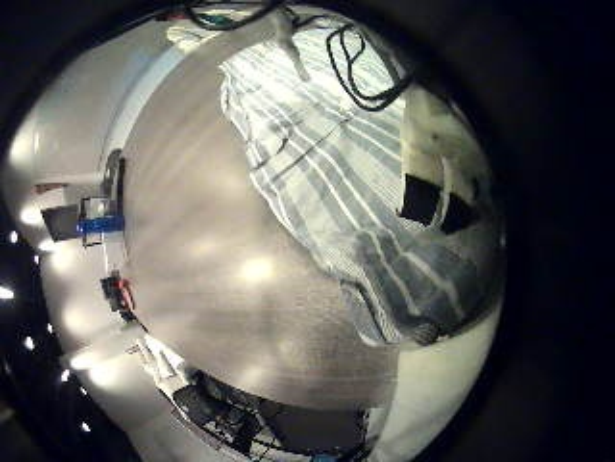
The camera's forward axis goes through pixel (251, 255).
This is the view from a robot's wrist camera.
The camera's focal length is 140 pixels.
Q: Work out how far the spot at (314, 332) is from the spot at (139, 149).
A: About 29.8 in
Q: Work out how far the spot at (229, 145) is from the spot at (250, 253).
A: About 6.3 in
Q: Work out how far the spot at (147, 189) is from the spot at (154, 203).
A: About 3.4 in
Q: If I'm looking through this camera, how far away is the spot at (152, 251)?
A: About 14.2 in
